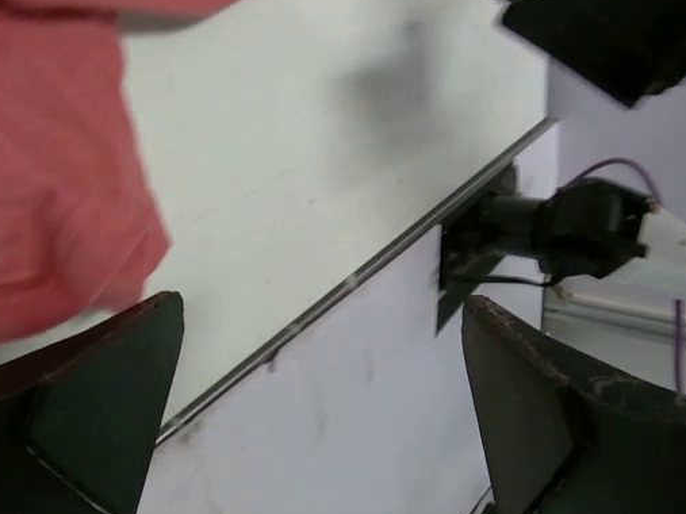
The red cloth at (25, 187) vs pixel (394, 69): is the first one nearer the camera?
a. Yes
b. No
a
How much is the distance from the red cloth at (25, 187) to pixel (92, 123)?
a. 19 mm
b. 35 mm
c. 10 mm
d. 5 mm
b
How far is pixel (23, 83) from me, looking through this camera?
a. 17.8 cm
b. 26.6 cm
a
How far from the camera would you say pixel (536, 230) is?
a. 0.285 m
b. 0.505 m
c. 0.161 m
b
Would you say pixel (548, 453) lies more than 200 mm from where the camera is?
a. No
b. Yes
a
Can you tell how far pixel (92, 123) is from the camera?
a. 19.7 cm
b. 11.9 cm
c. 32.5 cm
a
